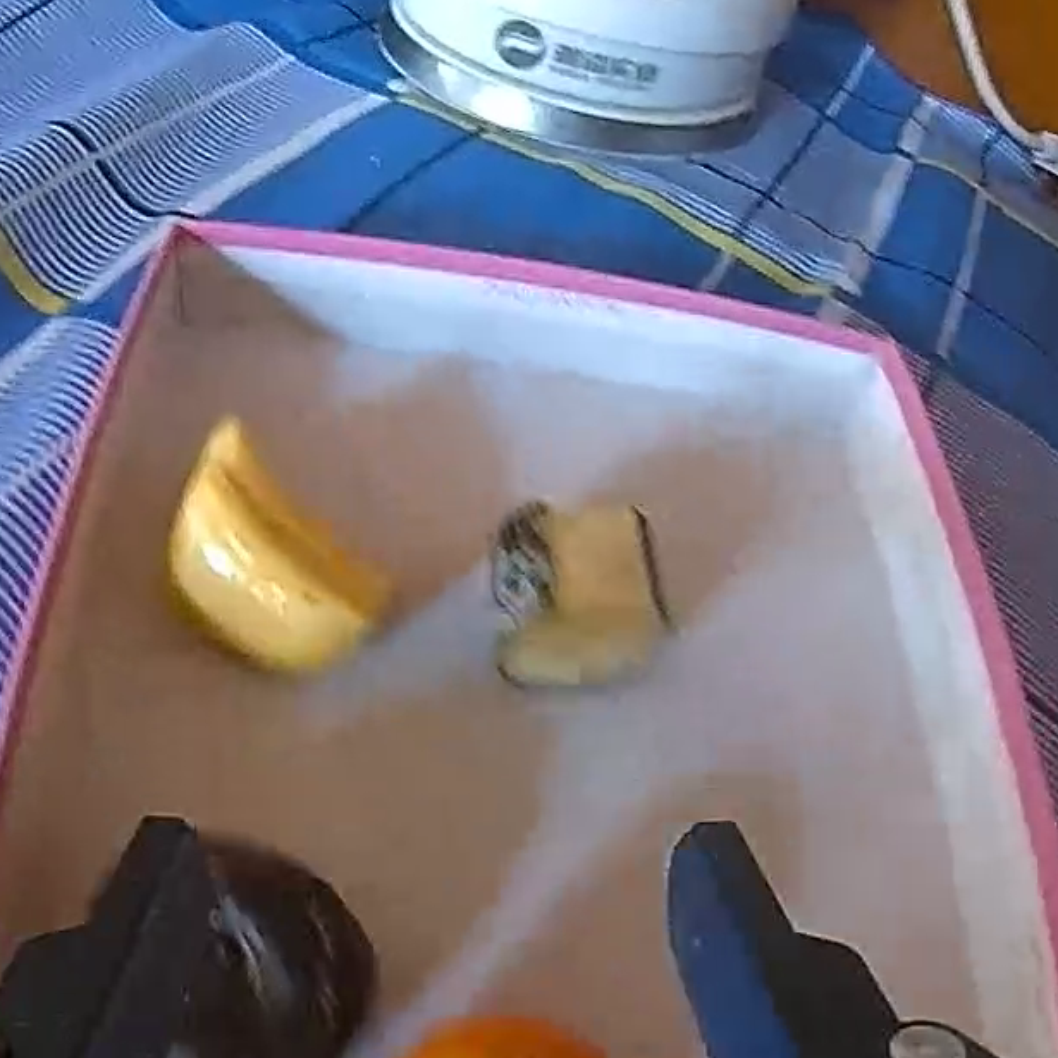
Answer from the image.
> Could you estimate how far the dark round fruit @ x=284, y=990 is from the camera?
About 14.3 cm from the camera.
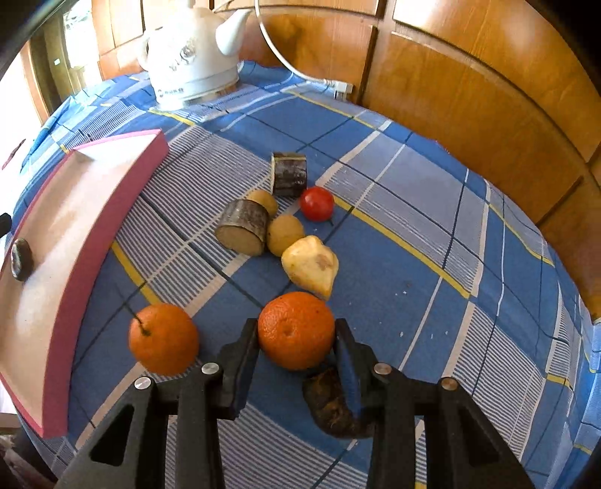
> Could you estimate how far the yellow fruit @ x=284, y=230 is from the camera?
About 14.6 cm from the camera.
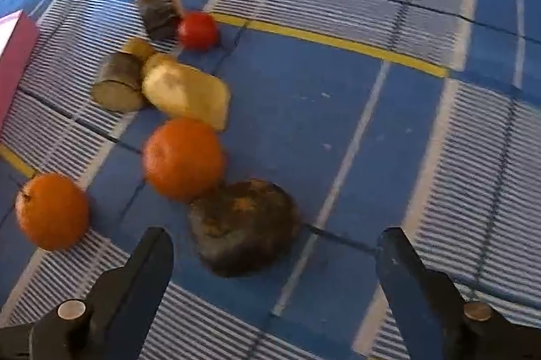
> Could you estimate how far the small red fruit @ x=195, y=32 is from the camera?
About 23.3 cm from the camera.
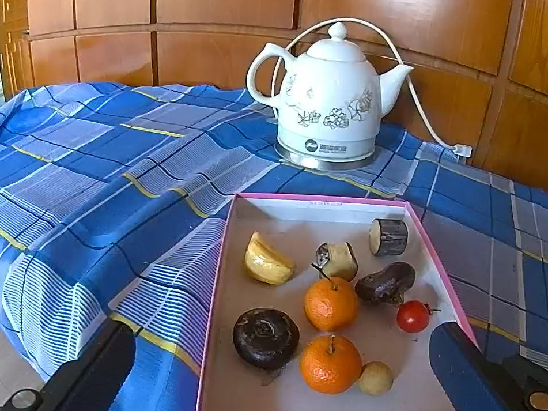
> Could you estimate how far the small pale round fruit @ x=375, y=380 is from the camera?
About 20.5 cm from the camera.
